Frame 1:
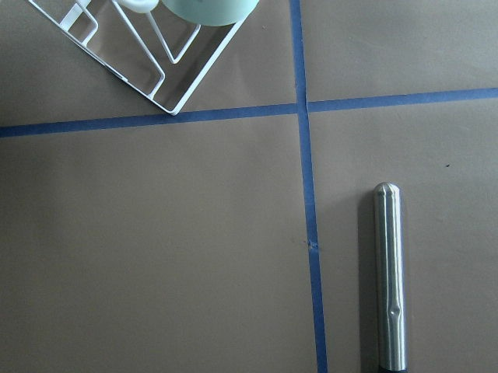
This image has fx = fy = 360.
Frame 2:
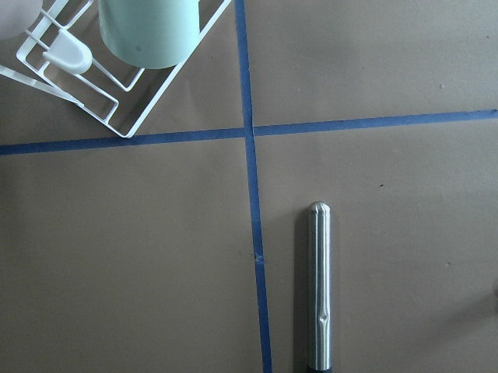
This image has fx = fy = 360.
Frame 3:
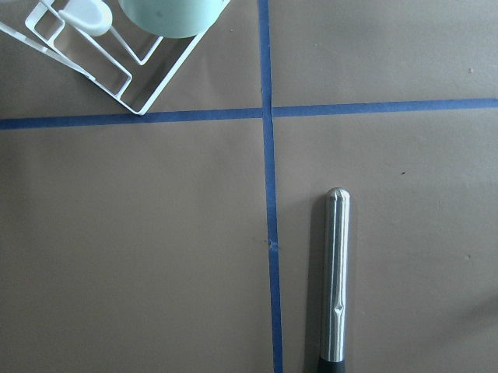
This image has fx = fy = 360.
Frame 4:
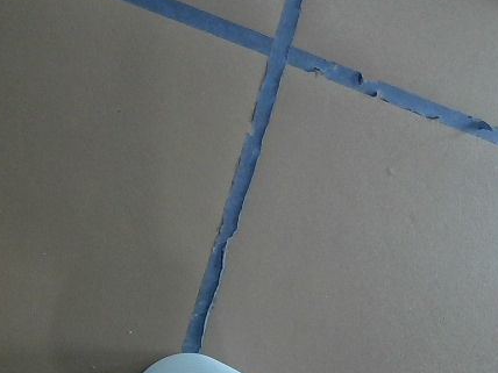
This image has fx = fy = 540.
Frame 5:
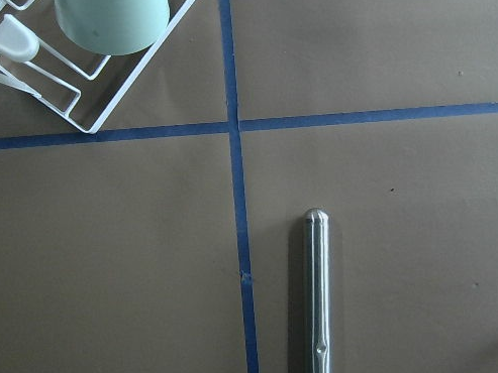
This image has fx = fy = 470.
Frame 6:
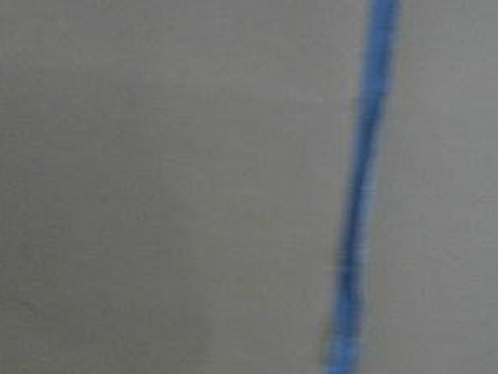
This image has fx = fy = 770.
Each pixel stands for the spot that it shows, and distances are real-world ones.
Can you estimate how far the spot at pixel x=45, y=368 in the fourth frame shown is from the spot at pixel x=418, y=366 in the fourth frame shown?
Approximately 0.198 m
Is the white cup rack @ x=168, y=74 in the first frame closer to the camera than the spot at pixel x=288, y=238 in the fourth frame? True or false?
False
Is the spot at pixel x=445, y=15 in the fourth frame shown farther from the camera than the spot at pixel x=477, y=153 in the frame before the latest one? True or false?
False
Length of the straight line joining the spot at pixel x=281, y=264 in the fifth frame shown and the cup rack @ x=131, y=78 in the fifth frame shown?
Approximately 0.208 m
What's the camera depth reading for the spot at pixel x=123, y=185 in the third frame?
Approximately 0.354 m
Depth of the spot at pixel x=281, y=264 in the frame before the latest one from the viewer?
Approximately 0.415 m
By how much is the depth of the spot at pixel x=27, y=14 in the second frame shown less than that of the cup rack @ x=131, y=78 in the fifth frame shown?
0.135 m
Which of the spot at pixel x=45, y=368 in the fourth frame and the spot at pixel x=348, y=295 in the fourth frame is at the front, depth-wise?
The spot at pixel x=45, y=368 in the fourth frame
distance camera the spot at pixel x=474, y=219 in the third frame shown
Approximately 0.375 m
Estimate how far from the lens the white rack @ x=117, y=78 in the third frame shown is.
Approximately 0.342 m
